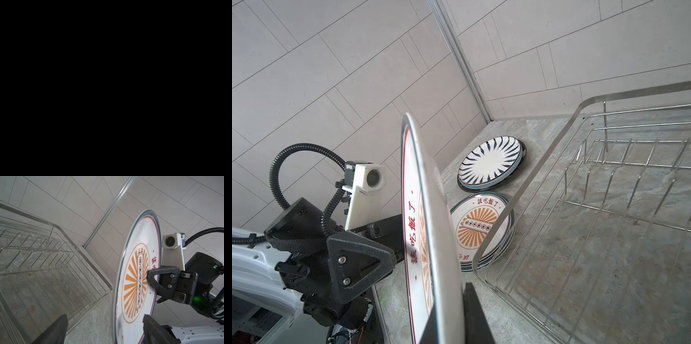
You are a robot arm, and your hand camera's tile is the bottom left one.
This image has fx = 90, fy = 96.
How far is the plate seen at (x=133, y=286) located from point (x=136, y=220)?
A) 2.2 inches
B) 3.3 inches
B) 3.3 inches
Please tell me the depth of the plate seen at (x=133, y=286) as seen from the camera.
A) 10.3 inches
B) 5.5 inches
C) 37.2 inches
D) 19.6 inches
B) 5.5 inches
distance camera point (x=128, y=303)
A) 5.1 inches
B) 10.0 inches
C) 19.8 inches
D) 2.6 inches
A) 5.1 inches
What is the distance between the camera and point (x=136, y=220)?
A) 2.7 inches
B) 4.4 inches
B) 4.4 inches
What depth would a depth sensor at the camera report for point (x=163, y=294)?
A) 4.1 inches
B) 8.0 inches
B) 8.0 inches
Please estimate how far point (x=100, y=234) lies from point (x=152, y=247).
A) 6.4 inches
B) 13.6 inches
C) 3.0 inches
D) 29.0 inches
D) 29.0 inches
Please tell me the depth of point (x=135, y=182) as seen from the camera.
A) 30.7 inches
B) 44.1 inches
A) 30.7 inches
